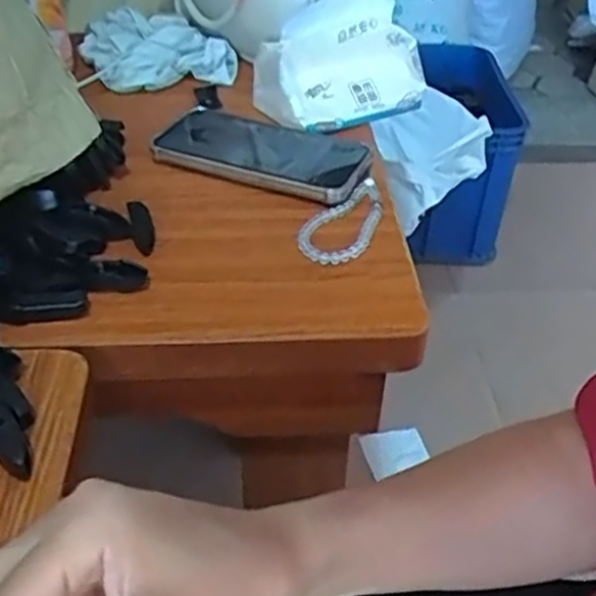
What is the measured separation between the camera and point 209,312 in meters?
0.458

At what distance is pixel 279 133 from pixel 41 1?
0.242 meters

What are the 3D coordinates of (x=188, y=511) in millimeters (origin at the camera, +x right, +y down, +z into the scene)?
(-36, 69, 244)

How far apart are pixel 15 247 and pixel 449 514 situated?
0.999 ft

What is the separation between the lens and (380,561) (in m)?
0.287

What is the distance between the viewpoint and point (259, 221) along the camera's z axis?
1.756 ft

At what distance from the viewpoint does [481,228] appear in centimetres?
138.6

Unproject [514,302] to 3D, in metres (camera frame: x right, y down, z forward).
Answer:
(0.441, 0.009, 1.512)

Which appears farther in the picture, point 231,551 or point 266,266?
point 266,266

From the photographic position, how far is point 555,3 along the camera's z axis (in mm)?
2470

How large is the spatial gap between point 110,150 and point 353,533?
1.205 ft

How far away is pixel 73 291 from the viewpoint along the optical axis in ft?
1.477

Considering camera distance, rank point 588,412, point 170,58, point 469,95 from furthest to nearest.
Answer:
point 469,95 → point 170,58 → point 588,412

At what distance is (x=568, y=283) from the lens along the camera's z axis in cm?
156.4

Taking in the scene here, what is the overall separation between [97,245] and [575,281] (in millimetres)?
1300

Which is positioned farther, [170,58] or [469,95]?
[469,95]

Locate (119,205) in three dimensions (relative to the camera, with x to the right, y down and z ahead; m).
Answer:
(-0.127, -0.066, 0.528)

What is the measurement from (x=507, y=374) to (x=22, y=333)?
3.938 ft

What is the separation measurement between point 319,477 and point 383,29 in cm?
37.8

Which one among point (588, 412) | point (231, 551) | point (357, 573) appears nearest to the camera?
point (231, 551)

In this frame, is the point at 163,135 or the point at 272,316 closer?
the point at 272,316

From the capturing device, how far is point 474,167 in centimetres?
94.2

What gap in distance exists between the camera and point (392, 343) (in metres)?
0.452
